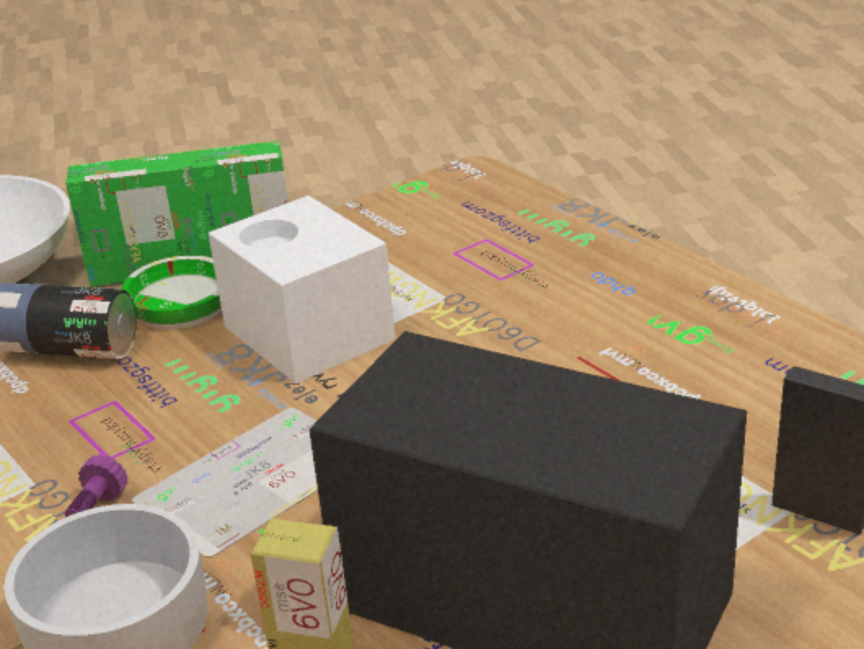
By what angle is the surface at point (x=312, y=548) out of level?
approximately 1 degree
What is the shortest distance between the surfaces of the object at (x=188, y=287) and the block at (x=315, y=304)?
approximately 8 millimeters
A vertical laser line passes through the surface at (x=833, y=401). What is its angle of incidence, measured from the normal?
approximately 89 degrees
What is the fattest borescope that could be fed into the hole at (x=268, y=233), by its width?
approximately 28 millimeters
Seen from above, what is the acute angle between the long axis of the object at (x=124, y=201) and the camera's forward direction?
approximately 84 degrees
